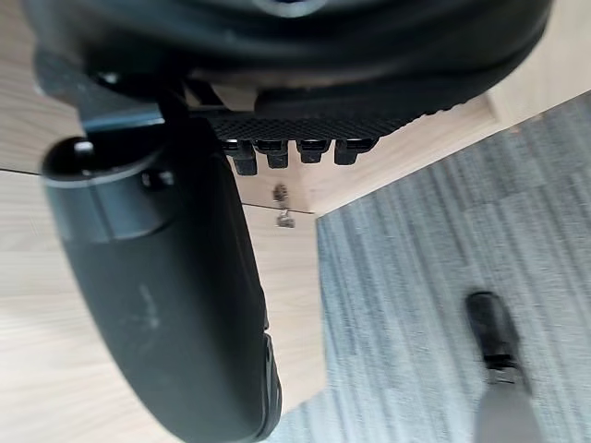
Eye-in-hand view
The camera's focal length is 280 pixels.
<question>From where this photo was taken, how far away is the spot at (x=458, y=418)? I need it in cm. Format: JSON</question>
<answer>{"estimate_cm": 54.3}</answer>
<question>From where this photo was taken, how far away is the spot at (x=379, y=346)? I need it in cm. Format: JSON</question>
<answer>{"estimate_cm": 65.5}</answer>
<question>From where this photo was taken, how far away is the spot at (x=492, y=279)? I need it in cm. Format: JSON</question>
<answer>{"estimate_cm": 51.8}</answer>
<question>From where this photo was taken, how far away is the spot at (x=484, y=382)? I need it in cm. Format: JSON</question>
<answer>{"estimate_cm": 51.9}</answer>
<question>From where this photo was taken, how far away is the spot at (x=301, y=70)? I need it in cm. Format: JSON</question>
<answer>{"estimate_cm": 5.0}</answer>
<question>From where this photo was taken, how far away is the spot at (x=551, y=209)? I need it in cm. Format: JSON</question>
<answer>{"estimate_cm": 46.8}</answer>
